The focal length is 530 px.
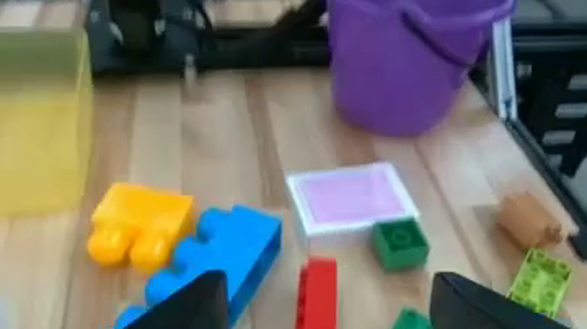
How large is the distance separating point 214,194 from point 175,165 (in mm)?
52

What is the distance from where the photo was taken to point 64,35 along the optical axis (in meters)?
0.516

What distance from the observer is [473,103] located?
0.571m

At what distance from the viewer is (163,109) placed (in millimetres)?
530

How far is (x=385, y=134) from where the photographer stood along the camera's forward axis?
0.509 meters

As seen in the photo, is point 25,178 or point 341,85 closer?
point 25,178

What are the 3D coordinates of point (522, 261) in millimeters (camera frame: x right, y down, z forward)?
(176, 75, 402)

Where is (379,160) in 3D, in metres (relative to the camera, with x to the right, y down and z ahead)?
(0.078, -0.003, 0.487)

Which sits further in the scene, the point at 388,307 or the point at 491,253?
the point at 491,253

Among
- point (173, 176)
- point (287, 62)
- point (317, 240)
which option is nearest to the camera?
point (317, 240)

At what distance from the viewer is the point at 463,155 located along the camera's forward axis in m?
0.501

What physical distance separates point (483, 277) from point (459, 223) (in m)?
0.055

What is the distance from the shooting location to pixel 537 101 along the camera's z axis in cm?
67.8

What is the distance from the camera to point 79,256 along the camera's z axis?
380 mm

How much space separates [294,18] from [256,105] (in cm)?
10.5

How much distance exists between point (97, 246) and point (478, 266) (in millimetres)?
279

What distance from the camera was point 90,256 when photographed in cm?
38.1

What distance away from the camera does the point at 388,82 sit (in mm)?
458

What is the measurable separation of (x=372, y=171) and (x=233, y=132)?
0.144 meters

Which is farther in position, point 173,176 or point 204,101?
point 204,101

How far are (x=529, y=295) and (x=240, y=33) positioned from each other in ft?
1.370

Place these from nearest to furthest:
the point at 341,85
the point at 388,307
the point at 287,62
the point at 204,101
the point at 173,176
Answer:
the point at 388,307
the point at 173,176
the point at 341,85
the point at 204,101
the point at 287,62

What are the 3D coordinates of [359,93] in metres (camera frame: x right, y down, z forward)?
(0.059, -0.063, 0.483)
